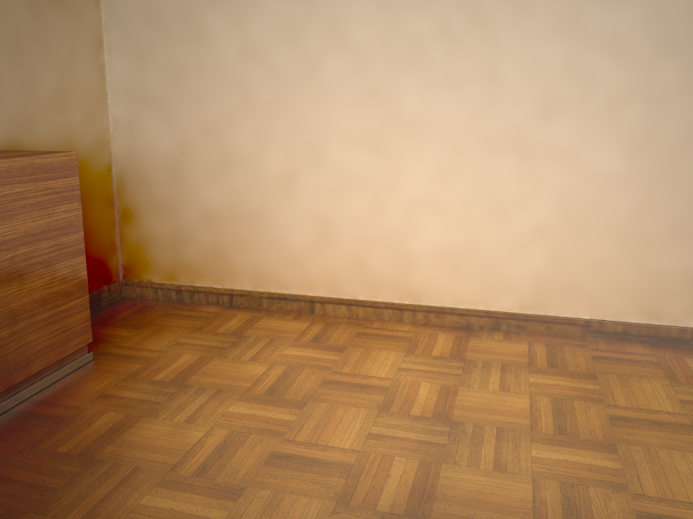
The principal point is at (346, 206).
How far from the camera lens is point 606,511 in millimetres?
1590

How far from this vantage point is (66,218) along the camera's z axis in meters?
2.38

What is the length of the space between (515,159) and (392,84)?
2.19ft

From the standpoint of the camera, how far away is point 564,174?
2.67m

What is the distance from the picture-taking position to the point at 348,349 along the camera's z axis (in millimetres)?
2658

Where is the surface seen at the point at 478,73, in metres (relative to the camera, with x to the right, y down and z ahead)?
(0.59, -0.60, 2.70)

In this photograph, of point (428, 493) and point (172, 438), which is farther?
point (172, 438)

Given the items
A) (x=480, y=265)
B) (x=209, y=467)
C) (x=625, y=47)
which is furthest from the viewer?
(x=480, y=265)

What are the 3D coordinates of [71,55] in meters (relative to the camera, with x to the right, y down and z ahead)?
(-1.37, -0.75, 2.97)

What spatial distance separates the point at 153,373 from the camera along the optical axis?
2.44 meters

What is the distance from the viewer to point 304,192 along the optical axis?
3025mm

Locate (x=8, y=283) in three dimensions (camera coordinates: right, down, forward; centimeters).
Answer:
(-120, 28, 211)

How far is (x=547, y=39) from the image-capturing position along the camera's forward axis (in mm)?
2599

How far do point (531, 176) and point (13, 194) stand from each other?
211 cm

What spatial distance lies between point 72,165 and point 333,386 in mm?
1359

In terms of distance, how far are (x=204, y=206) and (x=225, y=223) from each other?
14 centimetres

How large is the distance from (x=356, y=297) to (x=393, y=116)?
93 cm

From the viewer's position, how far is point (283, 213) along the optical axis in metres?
3.08

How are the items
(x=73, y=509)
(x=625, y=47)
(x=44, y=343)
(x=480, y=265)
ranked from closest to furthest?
1. (x=73, y=509)
2. (x=44, y=343)
3. (x=625, y=47)
4. (x=480, y=265)

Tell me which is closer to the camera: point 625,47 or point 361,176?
point 625,47

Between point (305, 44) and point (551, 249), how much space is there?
1513 mm

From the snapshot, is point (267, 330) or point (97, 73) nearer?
point (267, 330)

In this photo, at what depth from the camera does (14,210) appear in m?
2.13
